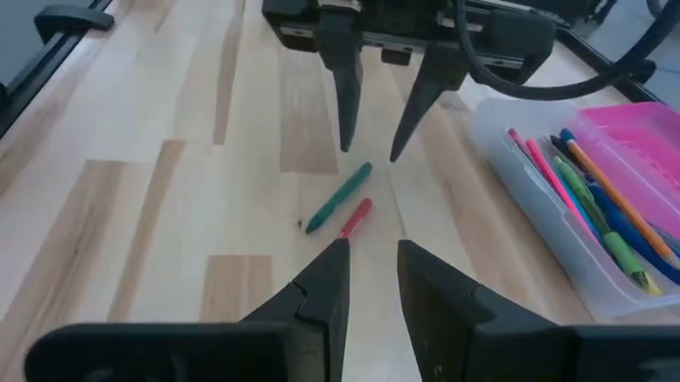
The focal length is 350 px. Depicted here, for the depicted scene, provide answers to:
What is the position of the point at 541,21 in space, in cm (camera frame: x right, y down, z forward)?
(11.8, -10.2, 20.1)

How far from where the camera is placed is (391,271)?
0.745ft

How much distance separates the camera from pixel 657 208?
0.980 feet

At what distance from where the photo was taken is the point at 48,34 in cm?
33.0

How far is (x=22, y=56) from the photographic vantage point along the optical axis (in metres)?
0.291

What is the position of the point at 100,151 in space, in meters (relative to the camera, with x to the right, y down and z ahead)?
(-0.170, -0.030, 0.241)

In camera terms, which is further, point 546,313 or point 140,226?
point 546,313

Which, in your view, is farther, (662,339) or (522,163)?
(522,163)

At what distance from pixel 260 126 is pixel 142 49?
157mm

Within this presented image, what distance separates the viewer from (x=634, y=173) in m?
0.322

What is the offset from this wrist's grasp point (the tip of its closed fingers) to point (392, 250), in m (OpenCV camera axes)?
(0.025, 0.021, 0.129)

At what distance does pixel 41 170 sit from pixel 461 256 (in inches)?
11.35

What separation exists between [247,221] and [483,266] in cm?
16.9

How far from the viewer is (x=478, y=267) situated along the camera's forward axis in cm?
24.4

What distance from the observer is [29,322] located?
6.43 inches

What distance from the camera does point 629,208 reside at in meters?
0.271

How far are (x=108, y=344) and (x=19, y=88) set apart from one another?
33.7 centimetres

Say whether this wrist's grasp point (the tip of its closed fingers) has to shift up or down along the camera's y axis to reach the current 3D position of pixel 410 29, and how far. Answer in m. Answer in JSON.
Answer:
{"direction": "up", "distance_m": 0.127}

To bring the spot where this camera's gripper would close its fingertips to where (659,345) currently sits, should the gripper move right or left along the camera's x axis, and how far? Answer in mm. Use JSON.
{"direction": "right", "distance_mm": 22}

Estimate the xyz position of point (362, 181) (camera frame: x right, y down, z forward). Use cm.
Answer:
(1.7, -1.0, 27.7)

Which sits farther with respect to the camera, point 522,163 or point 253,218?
point 522,163

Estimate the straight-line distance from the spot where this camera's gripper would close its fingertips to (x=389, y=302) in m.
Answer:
0.115

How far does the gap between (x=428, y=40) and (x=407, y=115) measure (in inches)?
2.02

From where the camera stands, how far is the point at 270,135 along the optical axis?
0.957 feet

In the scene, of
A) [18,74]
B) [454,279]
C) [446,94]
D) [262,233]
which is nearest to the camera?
[454,279]

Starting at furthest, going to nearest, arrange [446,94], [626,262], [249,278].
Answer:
[446,94] > [626,262] > [249,278]

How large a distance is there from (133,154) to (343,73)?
16.0 cm
